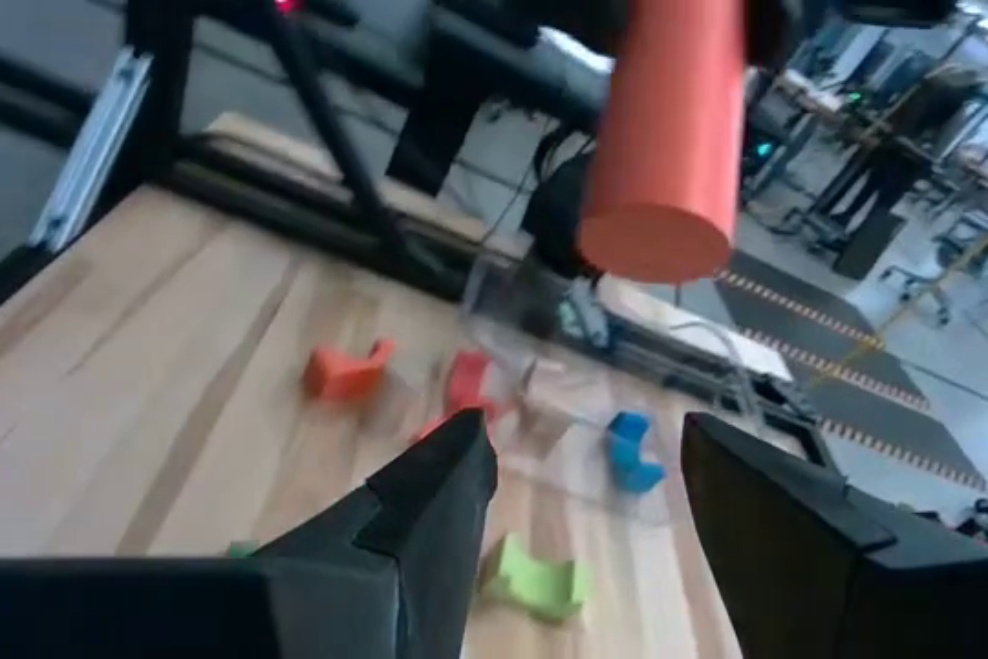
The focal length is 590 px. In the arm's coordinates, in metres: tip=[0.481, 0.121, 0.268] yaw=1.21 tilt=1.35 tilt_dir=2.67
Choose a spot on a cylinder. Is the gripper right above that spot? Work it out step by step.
Cylinder: at (670, 129)
Going straight down, the gripper lands: below the picture
Error right in the picture ~ -0.007 m
Error up in the picture ~ 0.028 m
Picture right, in the arm's axes = (cos(yaw), sin(yaw)) = (cos(1.21), sin(1.21)) = (0.353, 0.936)
Picture up, in the arm's axes = (-sin(yaw), cos(yaw)) = (-0.936, 0.353)
Move = error right * picture right + error up * picture up = -0.007 * (0.353, 0.936) + 0.028 * (-0.936, 0.353) = (-0.029, 0.003) m
Target = tip + move = (0.481, 0.121) + (-0.029, 0.003) = (0.452, 0.124) m
Distance to move = sqrt((-0.029)**2 + 0.003**2) = 0.029 m
Lined up (within 0.02 m)? 0.029 >= 0.02, so no
